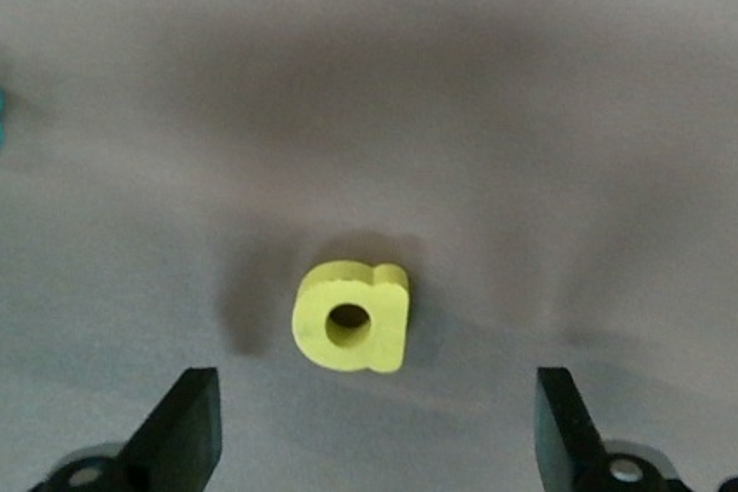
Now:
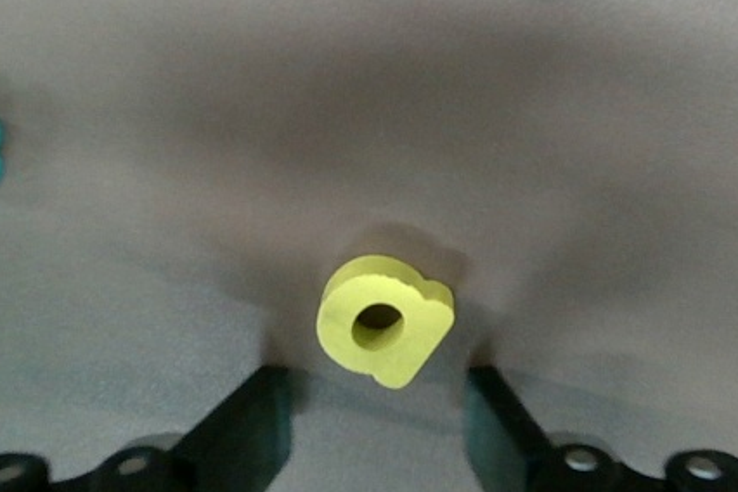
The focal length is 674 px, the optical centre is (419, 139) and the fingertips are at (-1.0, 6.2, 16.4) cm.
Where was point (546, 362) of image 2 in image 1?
[531, 344]
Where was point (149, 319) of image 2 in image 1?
[139, 293]
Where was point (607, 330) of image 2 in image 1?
[589, 312]
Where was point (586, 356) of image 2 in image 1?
[570, 337]
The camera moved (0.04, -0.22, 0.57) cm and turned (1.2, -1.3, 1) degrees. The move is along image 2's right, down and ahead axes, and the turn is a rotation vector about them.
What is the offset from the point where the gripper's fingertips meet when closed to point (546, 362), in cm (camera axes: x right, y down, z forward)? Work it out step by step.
Same point in image 1: (531, 344)
Lens distortion: small
Corrected for the turn = (531, 344) rotated by (-1.2, 1.3, -1) degrees = (551, 358)
Parallax in x = 551 - 546 = 5 px, too small to triangulate
Estimated depth ≈ 14.8 cm
Right of the camera = (x - centre x) * depth / focal length = (546 - 419) * 14.8 / 674 = 2.8 cm
Down from the camera = (y - centre y) * depth / focal length = (362 - 139) * 14.8 / 674 = 4.9 cm
Offset = (right, down, depth) - fingertips = (2.8, 4.9, 14.8) - (-1.0, 6.2, 16.4) = (3.8, -1.3, -1.6) cm
Would the fingertips close on that exact spot? maybe
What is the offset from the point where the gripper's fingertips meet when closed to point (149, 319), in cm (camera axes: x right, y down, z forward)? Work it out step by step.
Same point in image 1: (139, 293)
Lens distortion: small
Corrected for the turn = (139, 293) rotated by (-1.2, 1.3, -1) degrees = (158, 311)
Parallax in x = 158 - 149 = 9 px, too small to triangulate
Estimated depth ≈ 14.4 cm
Right of the camera = (x - centre x) * depth / focal length = (149 - 419) * 14.4 / 674 = -5.8 cm
Down from the camera = (y - centre y) * depth / focal length = (319 - 139) * 14.4 / 674 = 3.8 cm
Offset = (right, down, depth) - fingertips = (-5.8, 3.8, 14.4) - (-1.0, 6.2, 16.4) = (-4.8, -2.4, -2.0) cm
Would the fingertips close on that exact spot? no
